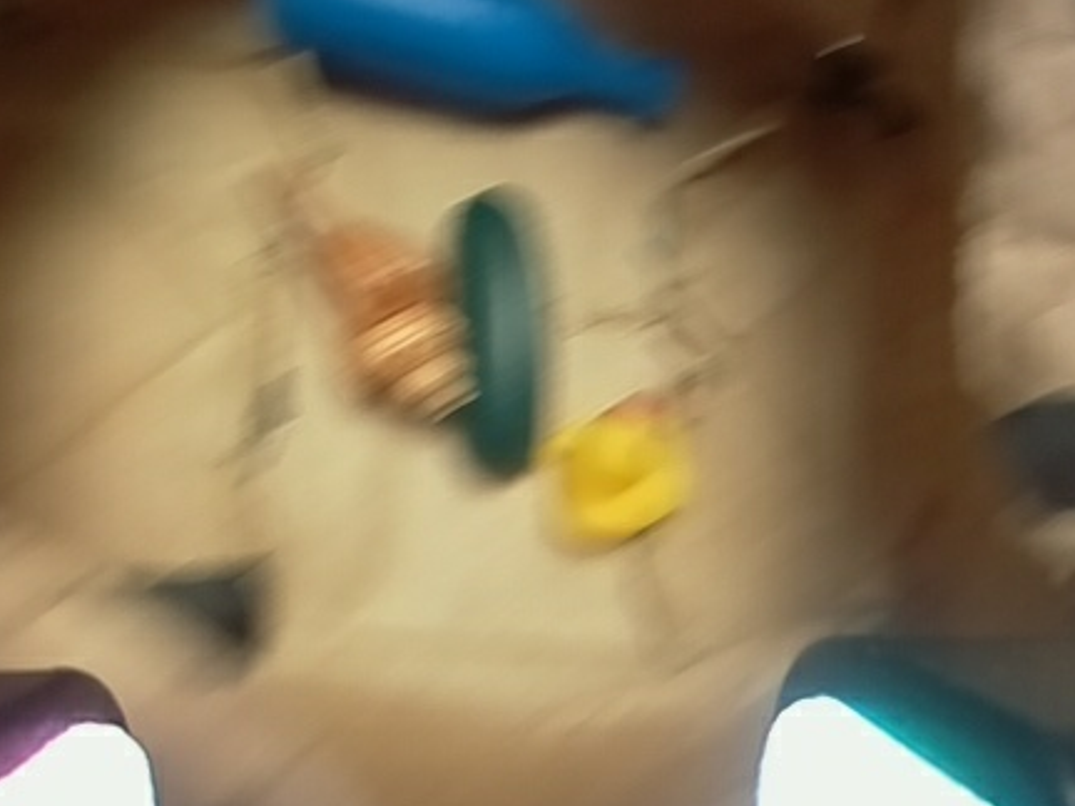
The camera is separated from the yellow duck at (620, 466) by 0.22 metres.
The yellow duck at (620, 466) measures 0.04 metres across.
